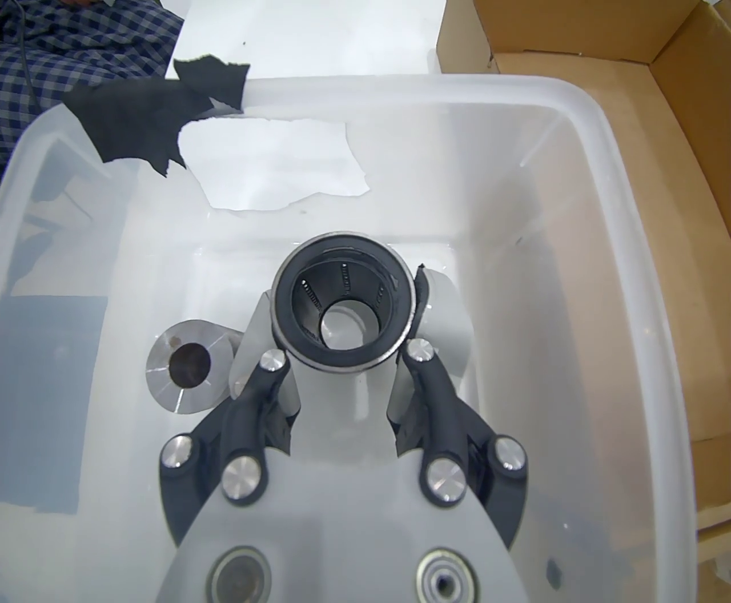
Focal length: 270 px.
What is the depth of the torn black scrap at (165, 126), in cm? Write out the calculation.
Real size: about 2.9 cm
Endpoints: (154, 76), (174, 161)
Size in pixels = sqrt((174 - 154)^2 + (161 - 76)^2) = 87 px
Distance = focal length * real size / size in pixels = 270 * 2.9 / 87 = 9.0 cm
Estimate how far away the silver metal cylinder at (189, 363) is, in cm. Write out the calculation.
Real size: about 3.8 cm
Endpoints: (179, 413), (200, 319)
Size in pixels = sqrt((200 - 179)^2 + (413 - 319)^2) = 96 px
Distance = focal length * real size / size in pixels = 270 * 3.8 / 96 = 10.7 cm
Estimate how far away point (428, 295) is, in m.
0.103
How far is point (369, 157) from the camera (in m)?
0.109
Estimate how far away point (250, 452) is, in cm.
6.2
